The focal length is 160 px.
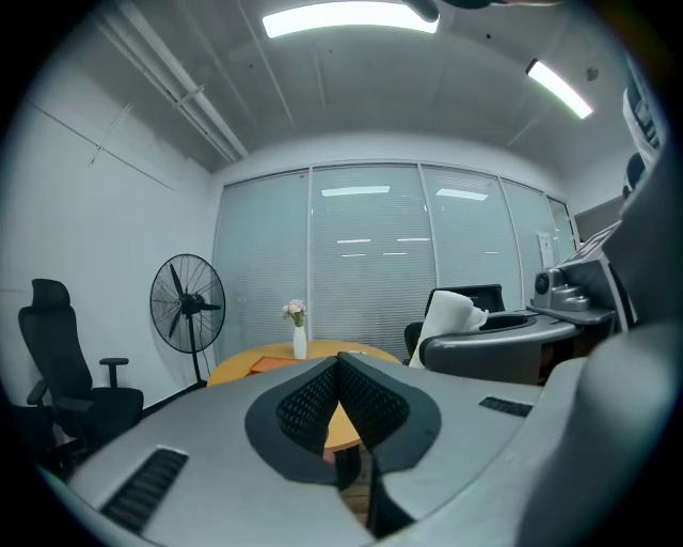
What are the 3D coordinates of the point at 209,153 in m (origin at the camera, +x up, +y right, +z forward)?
(1.595, -1.761, 1.486)

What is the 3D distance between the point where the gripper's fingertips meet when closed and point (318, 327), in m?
1.281

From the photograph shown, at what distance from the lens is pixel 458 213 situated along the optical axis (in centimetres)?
131.9

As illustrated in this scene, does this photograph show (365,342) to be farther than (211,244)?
No

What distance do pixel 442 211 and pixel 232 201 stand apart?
2.225 m

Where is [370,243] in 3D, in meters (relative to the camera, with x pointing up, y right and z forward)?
(0.255, 0.247, 1.351)

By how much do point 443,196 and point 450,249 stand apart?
0.551 m

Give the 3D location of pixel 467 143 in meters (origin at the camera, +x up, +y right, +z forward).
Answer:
(1.643, 1.600, 1.399)

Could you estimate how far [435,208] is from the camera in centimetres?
134.0

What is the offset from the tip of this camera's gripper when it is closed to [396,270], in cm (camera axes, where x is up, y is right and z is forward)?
(7.0, 44.7, 119.6)

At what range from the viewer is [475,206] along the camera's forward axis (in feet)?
4.311

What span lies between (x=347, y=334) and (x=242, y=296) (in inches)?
41.19

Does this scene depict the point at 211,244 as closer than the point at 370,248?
No

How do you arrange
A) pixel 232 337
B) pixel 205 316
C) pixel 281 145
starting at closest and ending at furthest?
pixel 205 316
pixel 232 337
pixel 281 145

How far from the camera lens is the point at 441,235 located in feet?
4.286

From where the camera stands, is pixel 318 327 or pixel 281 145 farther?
pixel 281 145

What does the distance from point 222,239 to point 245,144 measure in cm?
135.2

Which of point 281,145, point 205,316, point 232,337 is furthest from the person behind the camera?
point 281,145

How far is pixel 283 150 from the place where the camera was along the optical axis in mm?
1549

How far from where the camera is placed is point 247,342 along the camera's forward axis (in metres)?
1.352

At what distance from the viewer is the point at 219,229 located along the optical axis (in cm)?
151.7

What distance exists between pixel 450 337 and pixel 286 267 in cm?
142.4

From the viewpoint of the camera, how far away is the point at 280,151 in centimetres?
155.1

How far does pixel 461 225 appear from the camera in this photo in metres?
1.302

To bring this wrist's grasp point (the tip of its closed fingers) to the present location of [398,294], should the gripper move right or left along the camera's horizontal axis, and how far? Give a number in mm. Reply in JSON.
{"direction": "right", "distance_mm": 459}

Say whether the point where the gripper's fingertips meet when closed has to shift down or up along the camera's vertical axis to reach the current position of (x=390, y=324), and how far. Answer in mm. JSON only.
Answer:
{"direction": "down", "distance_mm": 369}

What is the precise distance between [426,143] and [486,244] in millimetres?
1289
